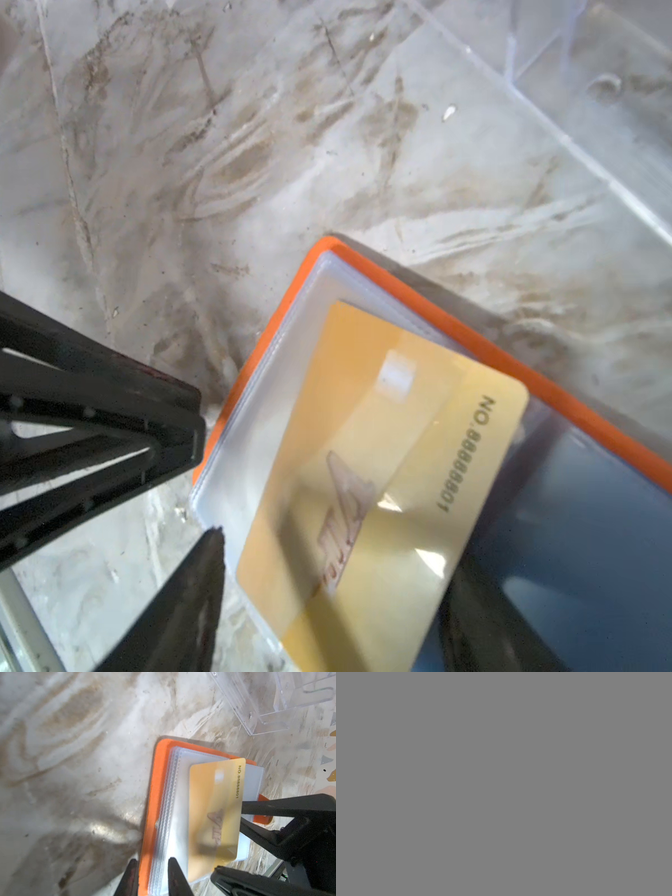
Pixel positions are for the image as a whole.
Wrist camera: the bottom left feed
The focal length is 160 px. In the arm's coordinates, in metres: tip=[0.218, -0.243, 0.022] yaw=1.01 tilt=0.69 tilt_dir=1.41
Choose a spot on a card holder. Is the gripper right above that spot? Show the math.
Card holder: pixel (155, 781)
Going straight down, the gripper lands at: (144, 863)
Offset right in the picture ≈ 0.009 m
Offset up in the picture ≈ 0.047 m
Picture right, in the arm's axes = (cos(yaw), sin(yaw)) = (cos(1.01), sin(1.01)) = (0.532, 0.847)
Picture up, in the arm's axes = (-sin(yaw), cos(yaw)) = (-0.847, 0.532)
Move = offset right × picture right + offset up × picture up = 0.009 × (0.532, 0.847) + 0.047 × (-0.847, 0.532) = (-0.035, 0.033) m
Goal = tip + move = (0.218, -0.243) + (-0.035, 0.033) = (0.183, -0.210) m
Length of the move = √((-0.035)² + 0.033²) = 0.048 m
Lined up (within 0.02 m)? 0.048 ≥ 0.02, so no
